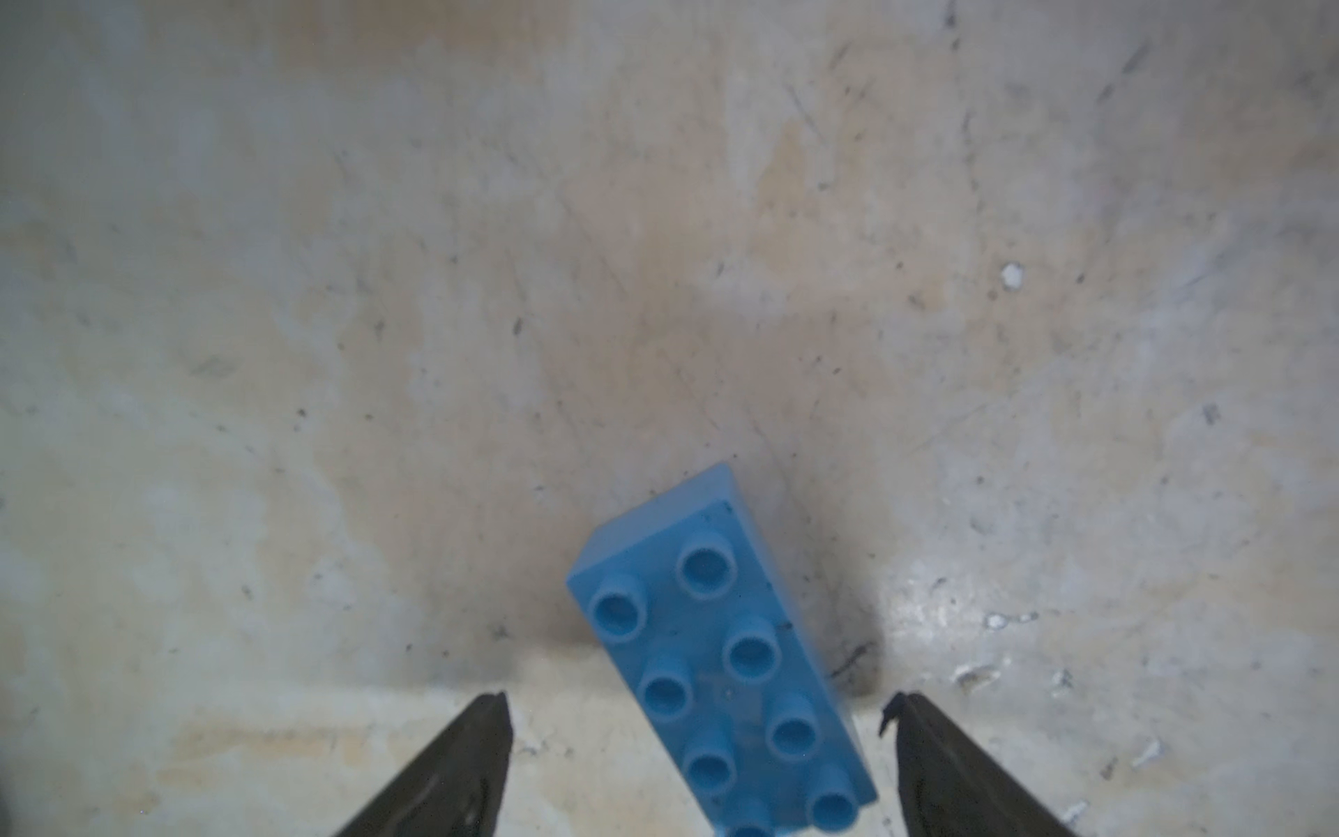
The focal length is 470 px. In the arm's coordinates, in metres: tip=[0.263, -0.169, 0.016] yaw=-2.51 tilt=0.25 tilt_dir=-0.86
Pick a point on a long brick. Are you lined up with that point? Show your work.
Long brick: pixel (724, 675)
Where the gripper would land: (683, 703)
Gap right in the image ≈ 0.007 m
Gap up in the image ≈ 0.016 m
Image right, in the arm's axes = (cos(yaw), sin(yaw)) = (cos(-2.51), sin(-2.51)) = (-0.807, -0.590)
Image up, in the arm's axes = (-sin(yaw), cos(yaw)) = (0.590, -0.807)
Move = gap right · image right + gap up · image up = 0.007 · (-0.807, -0.590) + 0.016 · (0.590, -0.807) = (0.004, -0.017) m
Target = tip + move = (0.263, -0.169) + (0.004, -0.017) = (0.267, -0.186) m
Distance to move = √(0.004² + (-0.017)²) = 0.017 m
Lined up (within 0.02 m)? 0.017 < 0.02, so yes
